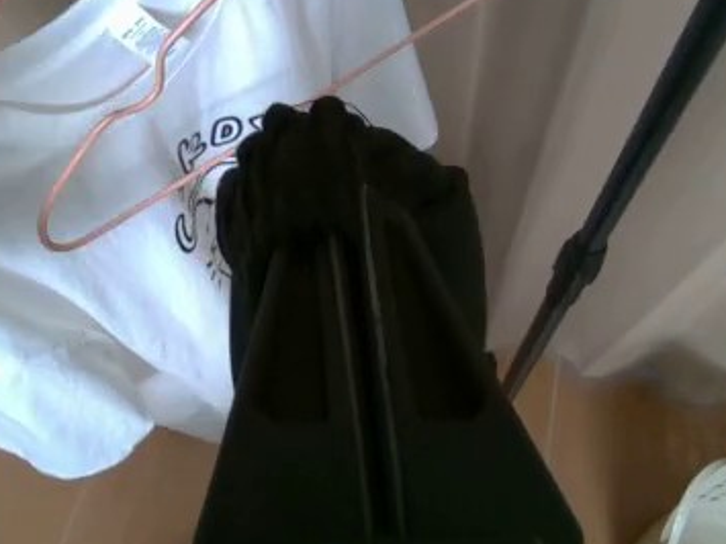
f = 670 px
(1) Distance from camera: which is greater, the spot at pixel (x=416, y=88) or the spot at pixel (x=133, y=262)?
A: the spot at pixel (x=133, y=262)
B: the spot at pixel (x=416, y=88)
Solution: B
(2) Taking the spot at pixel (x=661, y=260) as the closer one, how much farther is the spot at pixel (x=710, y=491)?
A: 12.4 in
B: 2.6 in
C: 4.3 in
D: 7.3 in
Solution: D
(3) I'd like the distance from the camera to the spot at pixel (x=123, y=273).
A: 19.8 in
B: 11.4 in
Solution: A
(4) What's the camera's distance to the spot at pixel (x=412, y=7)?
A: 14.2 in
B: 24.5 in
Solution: B
